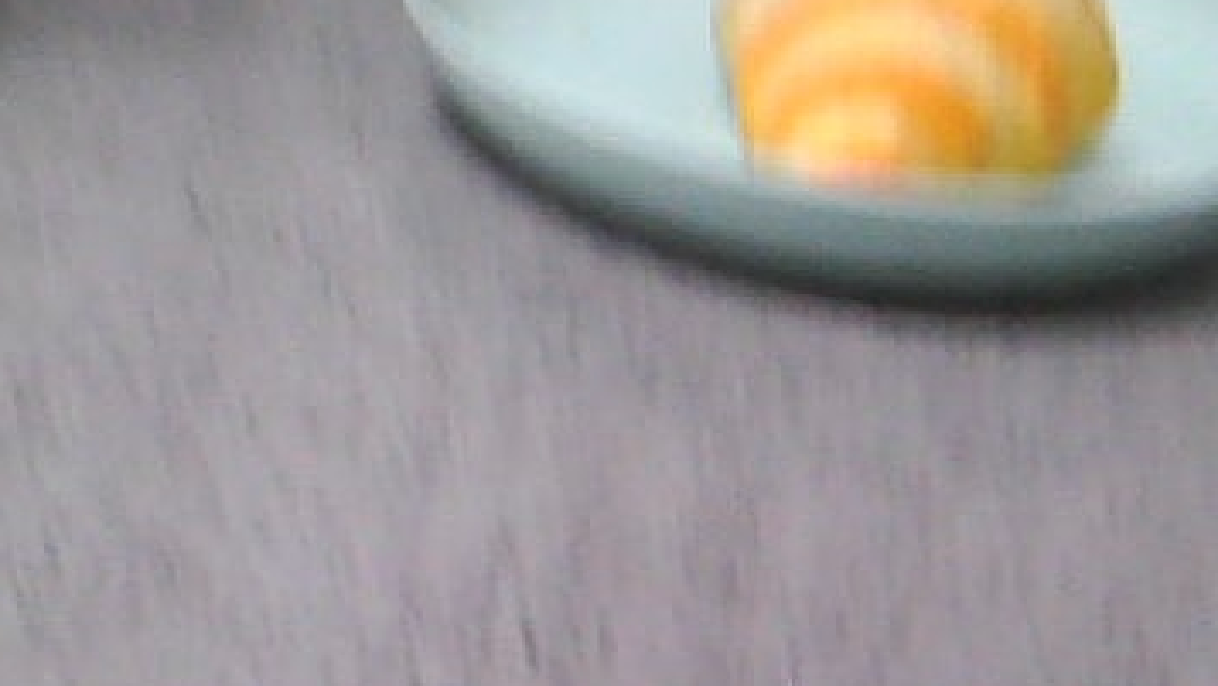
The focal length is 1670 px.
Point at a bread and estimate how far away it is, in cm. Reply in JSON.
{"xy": [912, 29], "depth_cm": 32.3}
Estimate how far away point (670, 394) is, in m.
0.284
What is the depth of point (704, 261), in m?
0.324
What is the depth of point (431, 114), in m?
0.370
